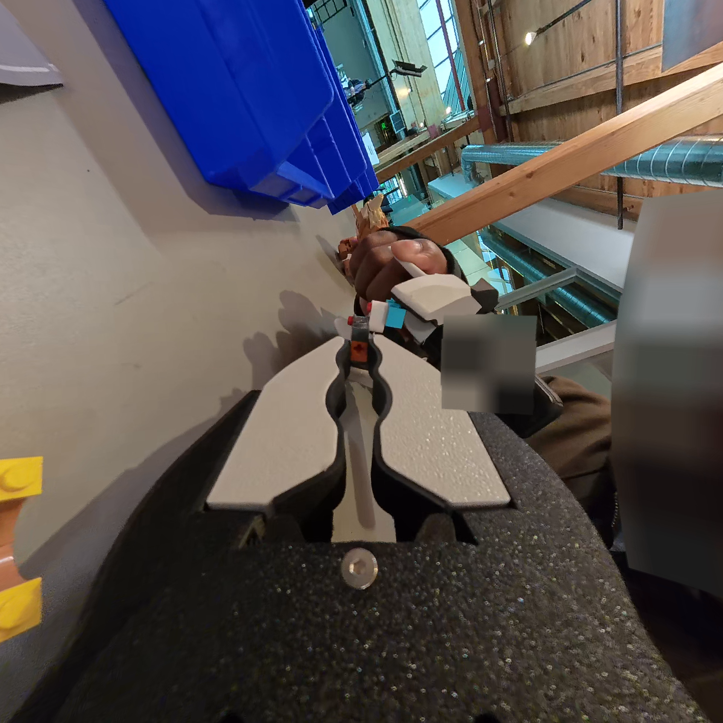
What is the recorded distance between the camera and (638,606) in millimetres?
239

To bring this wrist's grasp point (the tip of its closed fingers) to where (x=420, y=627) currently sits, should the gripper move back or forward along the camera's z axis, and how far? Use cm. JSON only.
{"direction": "back", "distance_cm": 10.1}

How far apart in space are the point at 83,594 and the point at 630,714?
11.5 centimetres

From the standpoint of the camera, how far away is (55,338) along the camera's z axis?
0.094 meters

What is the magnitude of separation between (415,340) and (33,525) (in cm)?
21.1

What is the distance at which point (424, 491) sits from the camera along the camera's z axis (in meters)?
0.065

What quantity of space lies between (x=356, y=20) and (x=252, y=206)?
23.122 ft

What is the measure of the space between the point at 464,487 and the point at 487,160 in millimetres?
5562

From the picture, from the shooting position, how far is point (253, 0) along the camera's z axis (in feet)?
0.533

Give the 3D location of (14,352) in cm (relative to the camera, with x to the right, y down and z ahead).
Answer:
(-9.7, -0.2, 8.4)

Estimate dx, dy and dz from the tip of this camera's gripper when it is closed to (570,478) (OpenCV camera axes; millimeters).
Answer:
(221, 133, 175)

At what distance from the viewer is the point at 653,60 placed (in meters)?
2.285

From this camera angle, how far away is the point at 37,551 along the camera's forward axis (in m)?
0.075

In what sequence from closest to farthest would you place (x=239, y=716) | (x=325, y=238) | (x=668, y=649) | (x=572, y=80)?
(x=239, y=716) → (x=668, y=649) → (x=325, y=238) → (x=572, y=80)

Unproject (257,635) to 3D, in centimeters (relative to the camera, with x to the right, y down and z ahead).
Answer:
(-1.5, 3.9, 4.3)

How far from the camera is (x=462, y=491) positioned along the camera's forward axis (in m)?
0.066

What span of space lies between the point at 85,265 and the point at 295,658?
0.456 feet

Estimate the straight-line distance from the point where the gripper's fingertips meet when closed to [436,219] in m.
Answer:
1.732

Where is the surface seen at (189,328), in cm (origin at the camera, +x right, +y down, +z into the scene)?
(-8.4, -1.6, 14.7)

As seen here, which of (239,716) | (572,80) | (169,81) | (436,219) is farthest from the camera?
(572,80)

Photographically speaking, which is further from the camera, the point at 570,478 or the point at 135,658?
the point at 570,478

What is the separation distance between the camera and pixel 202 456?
0.241ft

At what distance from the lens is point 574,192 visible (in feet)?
12.867

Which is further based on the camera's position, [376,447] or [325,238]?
[325,238]

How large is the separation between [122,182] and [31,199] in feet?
0.159

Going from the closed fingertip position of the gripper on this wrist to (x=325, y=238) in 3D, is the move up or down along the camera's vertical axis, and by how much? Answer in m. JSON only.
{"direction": "up", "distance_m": 0.186}

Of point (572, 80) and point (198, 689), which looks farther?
point (572, 80)
